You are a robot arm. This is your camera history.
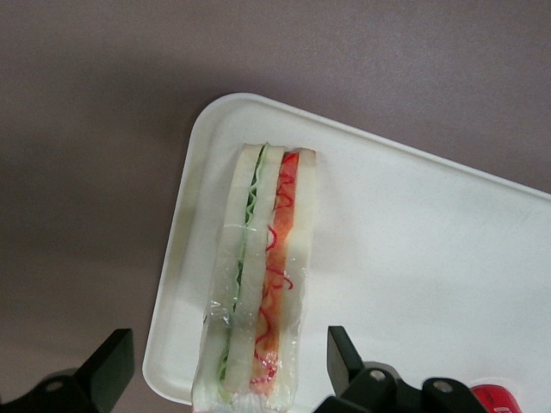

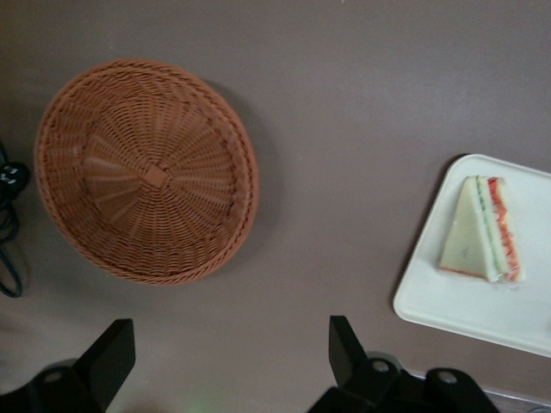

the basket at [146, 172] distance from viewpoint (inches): 18.5
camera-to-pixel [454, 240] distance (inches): 18.6
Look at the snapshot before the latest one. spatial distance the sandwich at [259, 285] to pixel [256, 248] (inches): 0.8
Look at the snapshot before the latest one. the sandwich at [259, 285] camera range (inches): 6.7
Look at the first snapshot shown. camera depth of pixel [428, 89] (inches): 8.0
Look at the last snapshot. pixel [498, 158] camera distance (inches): 17.5
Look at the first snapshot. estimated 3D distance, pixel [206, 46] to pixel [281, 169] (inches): 3.4
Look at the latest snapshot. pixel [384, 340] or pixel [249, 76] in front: pixel [249, 76]
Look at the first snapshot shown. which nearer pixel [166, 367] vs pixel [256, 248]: pixel [256, 248]
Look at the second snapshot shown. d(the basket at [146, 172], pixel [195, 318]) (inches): 9.7
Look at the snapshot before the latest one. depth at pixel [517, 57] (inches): 7.7
